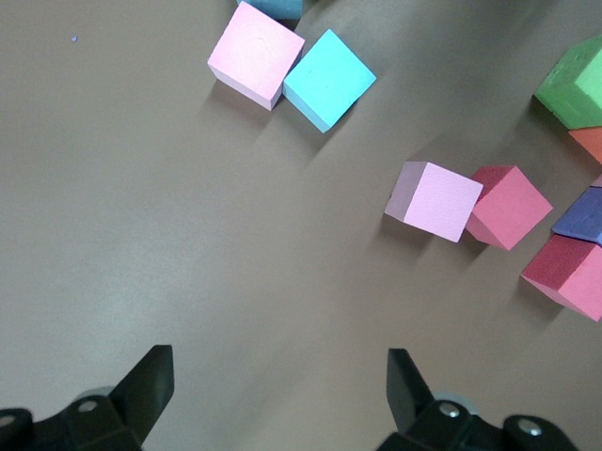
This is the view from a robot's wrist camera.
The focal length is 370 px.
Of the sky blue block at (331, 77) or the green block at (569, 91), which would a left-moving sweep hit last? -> The sky blue block
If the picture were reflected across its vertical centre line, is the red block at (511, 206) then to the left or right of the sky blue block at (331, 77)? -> Left
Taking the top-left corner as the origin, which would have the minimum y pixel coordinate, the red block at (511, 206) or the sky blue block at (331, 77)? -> The sky blue block
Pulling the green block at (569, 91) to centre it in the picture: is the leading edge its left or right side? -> Left
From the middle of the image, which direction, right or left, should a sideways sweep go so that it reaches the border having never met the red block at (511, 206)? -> Left
